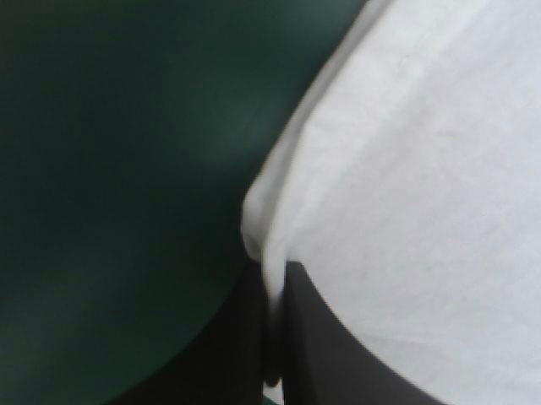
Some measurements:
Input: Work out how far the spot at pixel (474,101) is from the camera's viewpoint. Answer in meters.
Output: 0.110 meters
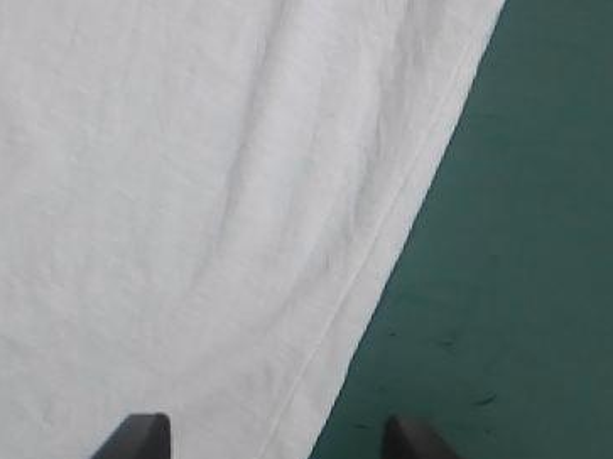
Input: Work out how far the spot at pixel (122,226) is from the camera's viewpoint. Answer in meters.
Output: 0.309 meters
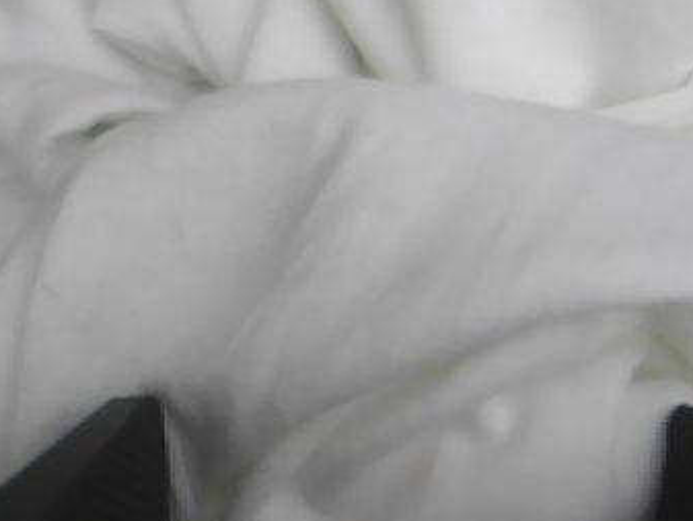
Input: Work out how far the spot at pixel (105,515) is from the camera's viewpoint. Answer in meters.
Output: 0.103 meters
